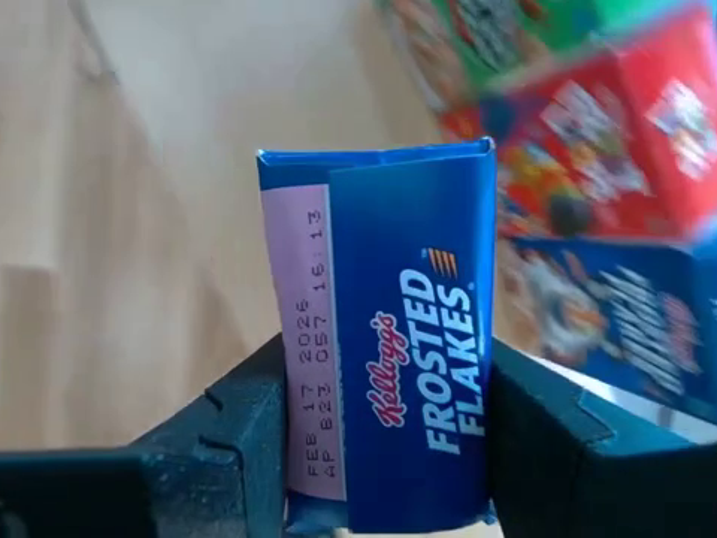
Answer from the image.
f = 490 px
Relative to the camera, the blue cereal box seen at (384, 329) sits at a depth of 8.0 cm.
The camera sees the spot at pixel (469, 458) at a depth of 8.3 cm.
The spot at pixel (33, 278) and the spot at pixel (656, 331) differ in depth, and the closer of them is the spot at pixel (656, 331).
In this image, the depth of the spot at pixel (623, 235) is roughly 19.6 cm.
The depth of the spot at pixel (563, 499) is 6.4 cm.
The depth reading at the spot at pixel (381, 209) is 7.9 cm.
